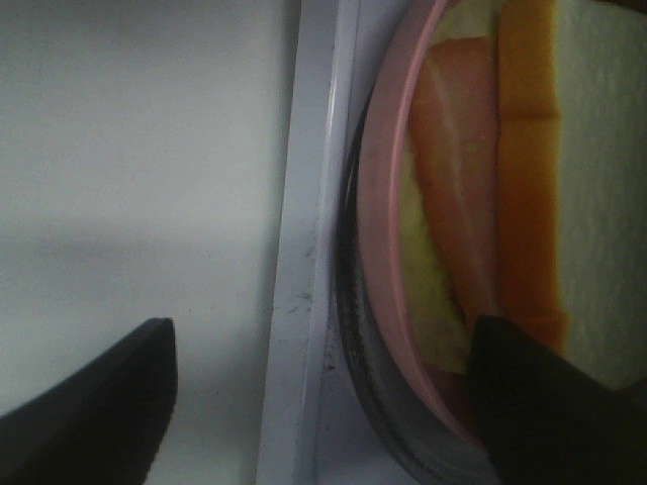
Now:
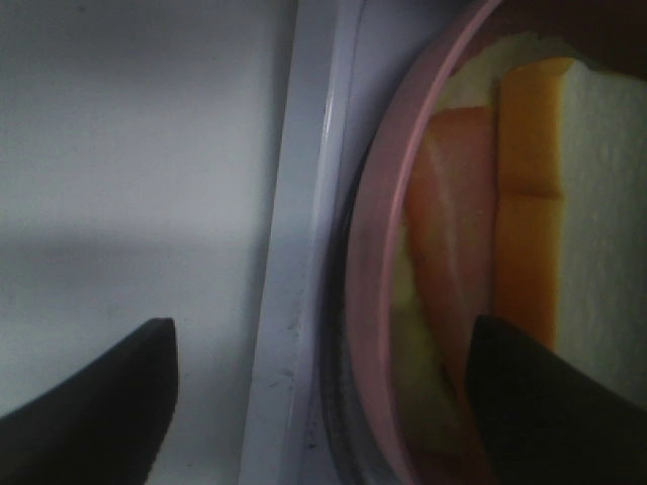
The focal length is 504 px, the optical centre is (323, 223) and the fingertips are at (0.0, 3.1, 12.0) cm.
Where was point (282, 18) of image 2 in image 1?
out of view
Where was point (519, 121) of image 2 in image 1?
[517, 48]
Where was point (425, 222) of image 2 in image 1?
[431, 148]
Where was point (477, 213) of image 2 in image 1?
[481, 139]
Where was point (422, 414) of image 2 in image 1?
[433, 336]
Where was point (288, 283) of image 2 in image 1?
[304, 212]
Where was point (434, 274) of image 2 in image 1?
[440, 199]
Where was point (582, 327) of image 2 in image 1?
[583, 245]
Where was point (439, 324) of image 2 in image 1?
[447, 249]
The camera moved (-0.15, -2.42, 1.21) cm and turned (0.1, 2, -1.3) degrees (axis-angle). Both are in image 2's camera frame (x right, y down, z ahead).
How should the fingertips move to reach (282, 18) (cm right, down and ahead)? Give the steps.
In image 1: out of view, so can't triangulate
Depth ≈ 20.7 cm
Right of the camera = (x - centre x) · depth / focal length = (282 - 323) · 20.7 / 504 = -1.7 cm
Down from the camera = (y - centre y) · depth / focal length = (18 - 223) · 20.7 / 504 = -8.4 cm
From the fingertips = (right, down, depth) - fingertips = (-1.7, -8.4, 20.7) - (0.0, 3.1, 12.0) = (-1.7, -11.5, 8.7) cm
Between the fingers? no
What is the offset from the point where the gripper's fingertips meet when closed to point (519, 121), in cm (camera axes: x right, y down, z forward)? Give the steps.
In image 1: (517, 48)
Lens distortion: small
Without the rotation = (517, 48) rotated by (-0.1, -2, 1.3) degrees = (501, 55)
Shift in y = 55 - 121 = -66 px
Pixels from centre = 55 - 223 = -168 px
Depth = (focal length · move down - pixels from centre · move ahead) / shift = (504 · (-2.42) - (-168) · 1.21) / (-66) = (-1219.68 - (-203.28)) / (-66) = -1016.4 / (-66) = 15.4 cm
Right of the camera = (x - centre x) · depth / focal length = (519 - 323) · 15.4 / 504 = 6.0 cm
Down from the camera = (y - centre y) · depth / focal length = (121 - 223) · 15.4 / 504 = -3.1 cm
From the fingertips = (right, down, depth) - fingertips = (6.0, -3.1, 15.4) - (0.0, 3.1, 12.0) = (6.0, -6.2, 3.4) cm
Between the fingers? no
